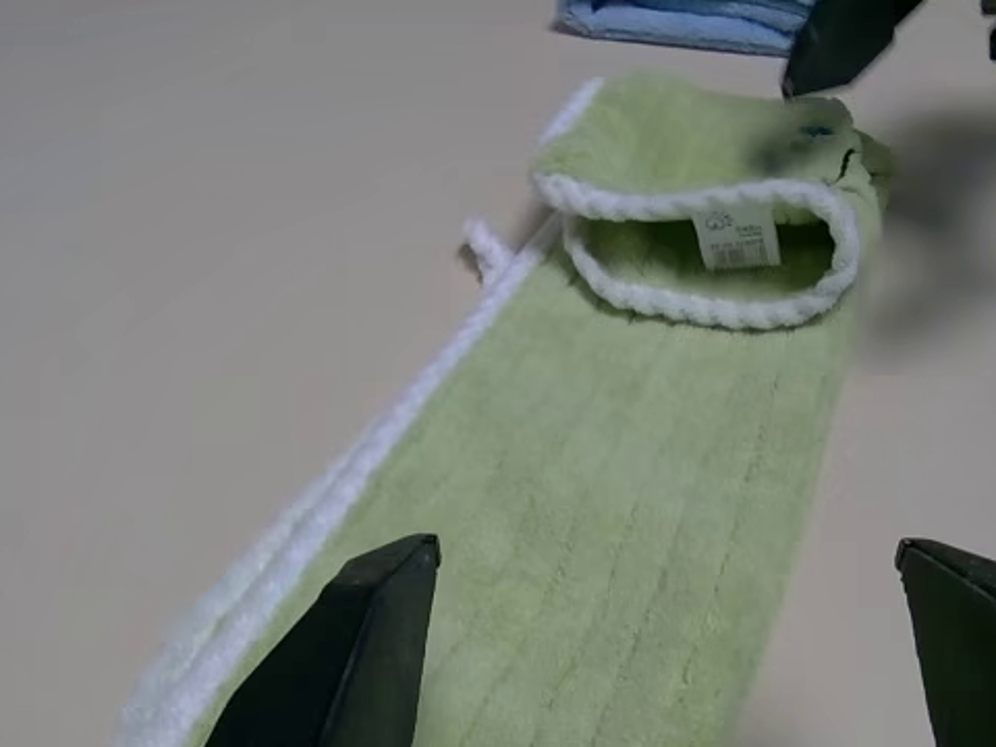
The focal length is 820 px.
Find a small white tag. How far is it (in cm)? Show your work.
Pixel: (727, 233)
Edge pixels: (701, 243), (777, 233)
Apparent size = √((777 - 701)² + (243 - 233)²) = 77 px
Actual size ≈ 2.6 cm
Depth = focal length × actual size / apparent size = 820 × 2.6 / 77 = 27.7 cm
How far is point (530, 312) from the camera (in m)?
0.298
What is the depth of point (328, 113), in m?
0.430
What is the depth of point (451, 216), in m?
0.352
